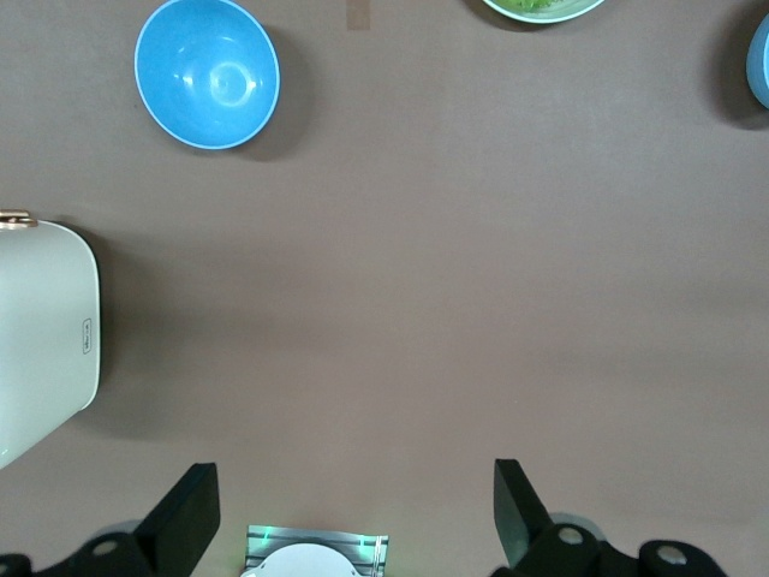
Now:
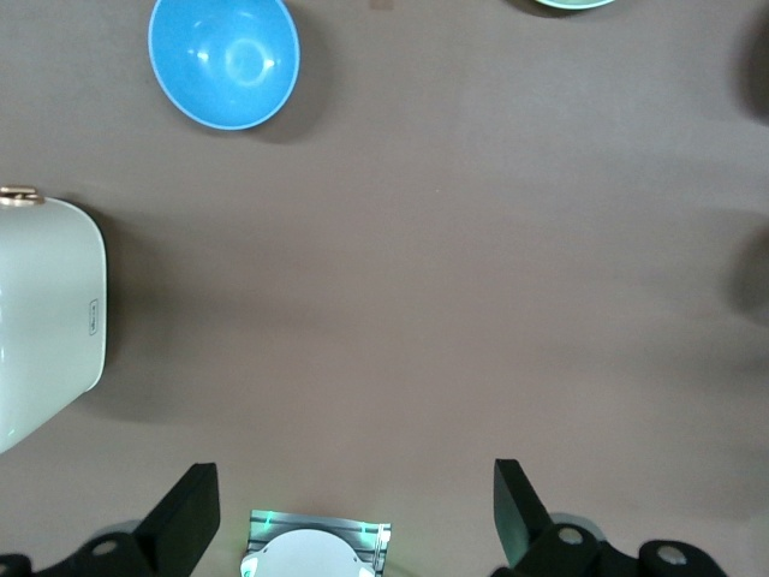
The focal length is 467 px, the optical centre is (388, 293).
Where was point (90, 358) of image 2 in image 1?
[84, 377]
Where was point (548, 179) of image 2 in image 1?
[529, 187]
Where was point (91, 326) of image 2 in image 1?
[85, 345]
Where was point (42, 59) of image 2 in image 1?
[34, 88]
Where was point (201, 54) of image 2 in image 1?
[186, 78]
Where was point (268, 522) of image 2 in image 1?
[266, 537]
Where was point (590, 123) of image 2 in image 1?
[568, 131]
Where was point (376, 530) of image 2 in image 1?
[374, 543]
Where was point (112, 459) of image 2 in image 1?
[109, 478]
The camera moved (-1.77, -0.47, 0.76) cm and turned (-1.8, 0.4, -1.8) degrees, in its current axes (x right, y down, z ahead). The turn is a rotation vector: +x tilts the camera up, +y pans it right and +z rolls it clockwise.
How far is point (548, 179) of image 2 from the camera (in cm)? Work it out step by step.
In image 1: (529, 187)
Lens distortion: small
Corrected for the turn = (529, 187) rotated by (1.8, -0.4, 1.8) degrees = (530, 176)
Parallax in x = 530 − 548 = -18 px
Pixels from centre = 530 − 388 = 142 px
Depth = (focal length × move right − pixels from centre × move ahead) / parallax = (467 × (-1.77) − 142 × 0.76) / (-18) = (-826.59 − 107.92) / (-18) = -934.51 / (-18) = 51.9 cm
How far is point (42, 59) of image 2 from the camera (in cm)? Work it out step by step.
In image 1: (34, 88)
Lens distortion: small
Corrected for the turn = (34, 88) rotated by (1.8, -0.4, 1.8) degrees = (30, 58)
Parallax in x = 30 − 42 = -12 px
Pixels from centre = 30 − 388 = -358 px
Depth = (focal length × move right − pixels from centre × move ahead) / parallax = (467 × (-1.77) − (-358) × 0.76) / (-12) = (-826.59 − (-272.08)) / (-12) = -554.51 / (-12) = 46.2 cm
